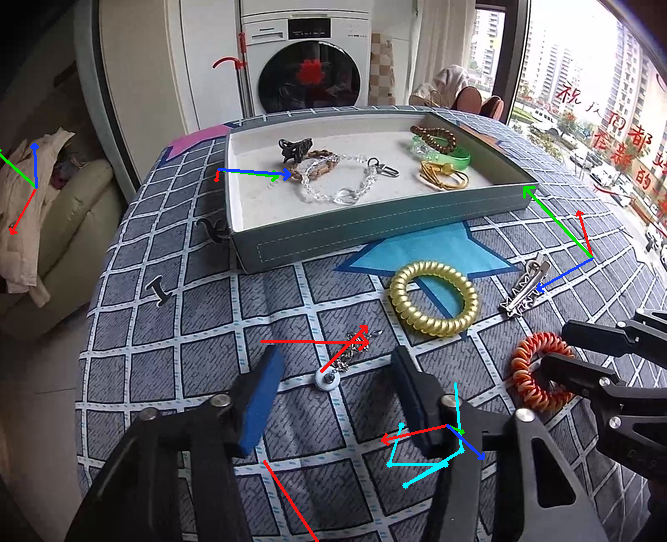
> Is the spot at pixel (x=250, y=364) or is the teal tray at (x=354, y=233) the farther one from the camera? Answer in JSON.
{"answer": "teal tray at (x=354, y=233)"}
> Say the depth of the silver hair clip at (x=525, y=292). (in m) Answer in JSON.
{"answer_m": 0.142}
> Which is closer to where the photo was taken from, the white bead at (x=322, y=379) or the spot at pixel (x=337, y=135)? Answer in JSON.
{"answer": "white bead at (x=322, y=379)"}
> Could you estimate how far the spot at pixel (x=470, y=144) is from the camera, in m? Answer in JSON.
{"answer_m": 0.261}
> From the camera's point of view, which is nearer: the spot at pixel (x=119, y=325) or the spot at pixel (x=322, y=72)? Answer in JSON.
{"answer": "spot at pixel (x=119, y=325)"}
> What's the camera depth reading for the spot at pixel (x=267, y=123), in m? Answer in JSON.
{"answer_m": 0.260}
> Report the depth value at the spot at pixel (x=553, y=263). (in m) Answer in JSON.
{"answer_m": 0.170}
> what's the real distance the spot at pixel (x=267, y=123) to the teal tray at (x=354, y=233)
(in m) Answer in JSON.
{"answer_m": 0.214}
